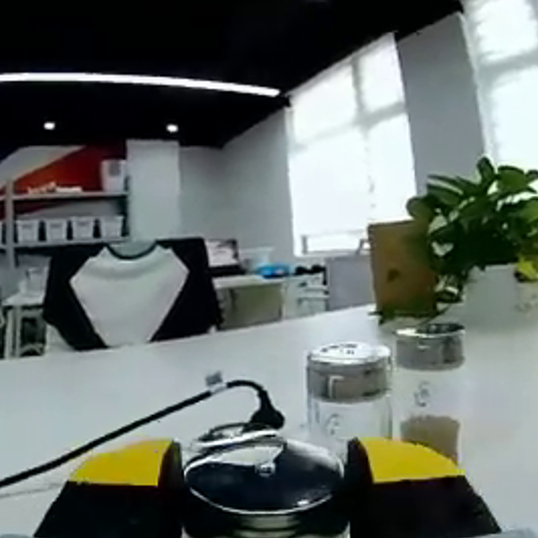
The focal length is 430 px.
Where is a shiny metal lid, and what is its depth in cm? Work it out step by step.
Pixel: (342, 371)
Edges: (306, 372), (389, 372)
Size in the image = 389 - 306 = 83 px
Actual size ~ 5.1 cm
Depth = focal length * actual size / size in the image = 430 * 5.1 / 83 = 26.4 cm
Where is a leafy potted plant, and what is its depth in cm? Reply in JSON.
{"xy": [486, 227], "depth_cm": 83.3}
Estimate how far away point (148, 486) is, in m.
0.079
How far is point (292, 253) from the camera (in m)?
4.529
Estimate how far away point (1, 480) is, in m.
0.264
